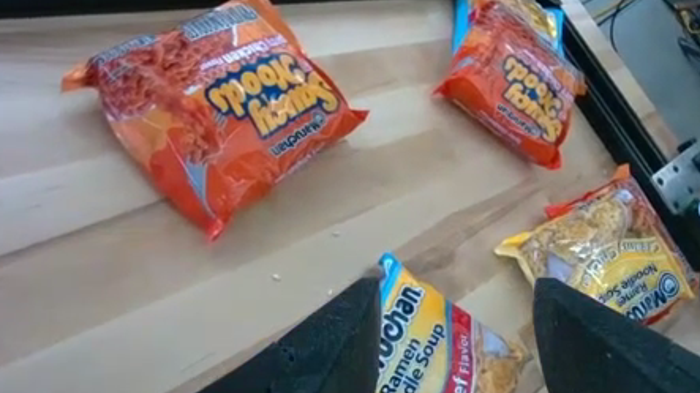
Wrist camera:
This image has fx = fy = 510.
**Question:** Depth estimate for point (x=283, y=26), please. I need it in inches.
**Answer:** 14.3 inches

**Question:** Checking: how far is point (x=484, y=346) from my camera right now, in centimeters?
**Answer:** 30.3 centimeters

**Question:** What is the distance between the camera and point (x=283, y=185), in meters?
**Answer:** 0.343 meters

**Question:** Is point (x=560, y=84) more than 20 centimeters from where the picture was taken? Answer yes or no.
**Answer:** yes

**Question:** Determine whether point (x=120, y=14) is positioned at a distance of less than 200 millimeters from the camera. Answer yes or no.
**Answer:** no

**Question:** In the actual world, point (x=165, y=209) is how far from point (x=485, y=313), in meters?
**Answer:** 0.228 meters

